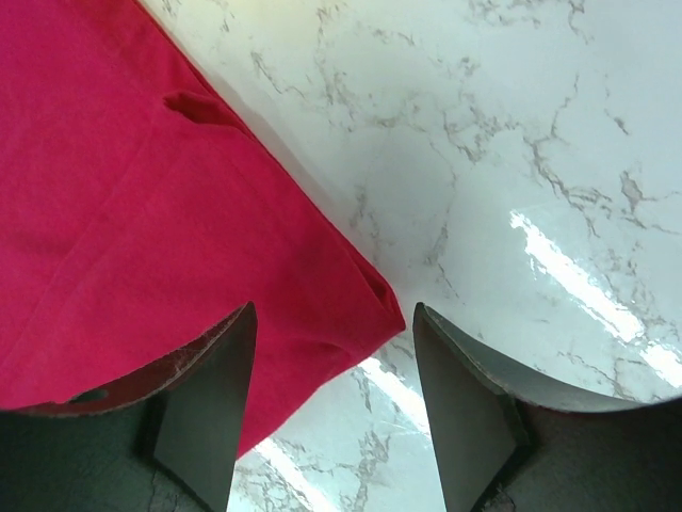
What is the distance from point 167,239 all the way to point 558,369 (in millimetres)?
168

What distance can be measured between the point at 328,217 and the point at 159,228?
0.080m

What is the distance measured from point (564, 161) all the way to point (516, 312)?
0.055 meters

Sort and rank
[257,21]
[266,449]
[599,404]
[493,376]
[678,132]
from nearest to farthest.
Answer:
[599,404]
[493,376]
[678,132]
[257,21]
[266,449]

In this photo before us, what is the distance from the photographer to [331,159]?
0.164m

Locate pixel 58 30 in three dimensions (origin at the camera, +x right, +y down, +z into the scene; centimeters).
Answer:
(-12.9, -10.4, 18.9)

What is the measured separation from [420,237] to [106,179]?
14.6 cm

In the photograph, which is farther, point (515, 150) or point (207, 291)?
point (207, 291)

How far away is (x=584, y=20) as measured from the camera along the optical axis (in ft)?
0.443

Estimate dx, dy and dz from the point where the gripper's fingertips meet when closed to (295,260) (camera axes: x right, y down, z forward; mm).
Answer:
(-16, -19, 21)

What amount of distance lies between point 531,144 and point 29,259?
0.241 meters

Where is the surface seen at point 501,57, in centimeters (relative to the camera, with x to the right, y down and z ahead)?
(5.6, -6.9, 14.3)

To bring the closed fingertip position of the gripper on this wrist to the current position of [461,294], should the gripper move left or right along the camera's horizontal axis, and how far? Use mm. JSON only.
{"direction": "right", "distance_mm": 48}

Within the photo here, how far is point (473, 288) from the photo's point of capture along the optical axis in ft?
0.510

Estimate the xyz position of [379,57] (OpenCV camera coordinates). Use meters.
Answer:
(0.015, -0.074, 0.154)

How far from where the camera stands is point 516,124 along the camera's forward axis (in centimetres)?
14.4

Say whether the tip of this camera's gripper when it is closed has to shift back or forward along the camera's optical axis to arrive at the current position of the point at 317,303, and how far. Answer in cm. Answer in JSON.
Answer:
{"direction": "forward", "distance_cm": 1.9}

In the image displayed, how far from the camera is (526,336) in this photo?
152mm

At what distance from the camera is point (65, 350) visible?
0.213 m

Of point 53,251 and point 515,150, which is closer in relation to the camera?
point 515,150

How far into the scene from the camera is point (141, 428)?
6.4 cm

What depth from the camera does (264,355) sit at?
0.178 m

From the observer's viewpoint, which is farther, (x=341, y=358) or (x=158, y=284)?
(x=158, y=284)

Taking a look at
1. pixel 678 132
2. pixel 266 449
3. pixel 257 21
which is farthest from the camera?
pixel 266 449

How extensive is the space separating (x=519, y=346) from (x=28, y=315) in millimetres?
241

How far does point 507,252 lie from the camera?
15.1 cm

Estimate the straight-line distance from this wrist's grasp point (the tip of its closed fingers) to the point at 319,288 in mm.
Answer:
21
